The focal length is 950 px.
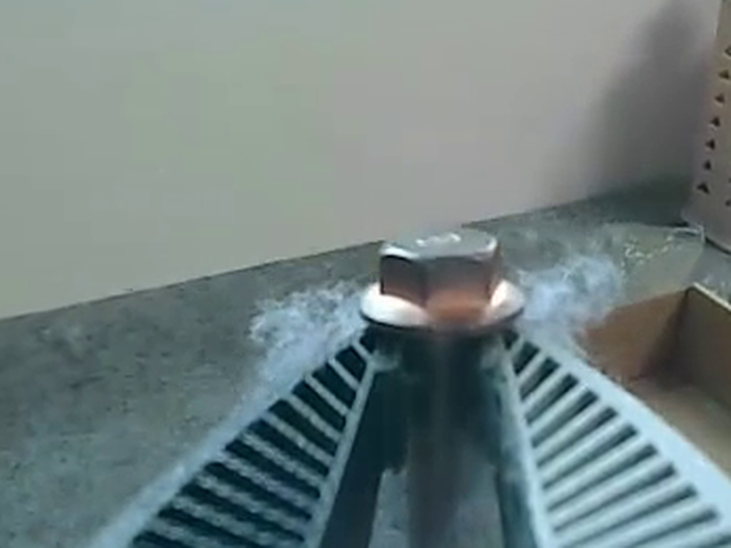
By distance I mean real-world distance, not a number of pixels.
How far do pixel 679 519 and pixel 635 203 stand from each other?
601mm

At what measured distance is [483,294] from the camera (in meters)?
0.112

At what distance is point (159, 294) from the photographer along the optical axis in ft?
1.754

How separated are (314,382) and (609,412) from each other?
3.3 centimetres

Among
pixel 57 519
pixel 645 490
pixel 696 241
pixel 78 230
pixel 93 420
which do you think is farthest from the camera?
pixel 696 241

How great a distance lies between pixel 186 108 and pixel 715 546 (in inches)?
17.54

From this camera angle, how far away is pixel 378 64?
0.539 m

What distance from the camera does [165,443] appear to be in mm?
430

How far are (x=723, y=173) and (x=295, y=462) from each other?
1.840 ft

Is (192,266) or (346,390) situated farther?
(192,266)

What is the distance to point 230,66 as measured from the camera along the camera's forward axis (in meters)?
0.500

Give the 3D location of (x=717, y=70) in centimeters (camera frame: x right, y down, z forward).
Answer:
(22.6, -13.0, 58.5)

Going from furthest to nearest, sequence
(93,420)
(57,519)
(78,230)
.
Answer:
(78,230) → (93,420) → (57,519)

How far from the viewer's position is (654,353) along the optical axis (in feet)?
1.550

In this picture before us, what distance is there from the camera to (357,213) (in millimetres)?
582

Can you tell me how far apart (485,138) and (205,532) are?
0.526 metres

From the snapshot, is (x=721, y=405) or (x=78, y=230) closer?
(x=721, y=405)

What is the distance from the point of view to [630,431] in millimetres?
100

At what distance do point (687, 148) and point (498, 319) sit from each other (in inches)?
24.95

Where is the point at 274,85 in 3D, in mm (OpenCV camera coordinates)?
(-49, -102, 516)

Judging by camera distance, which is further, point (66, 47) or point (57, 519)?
point (66, 47)

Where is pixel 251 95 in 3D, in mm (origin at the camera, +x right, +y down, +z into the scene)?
(-61, -96, 513)

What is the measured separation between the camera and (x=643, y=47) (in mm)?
627
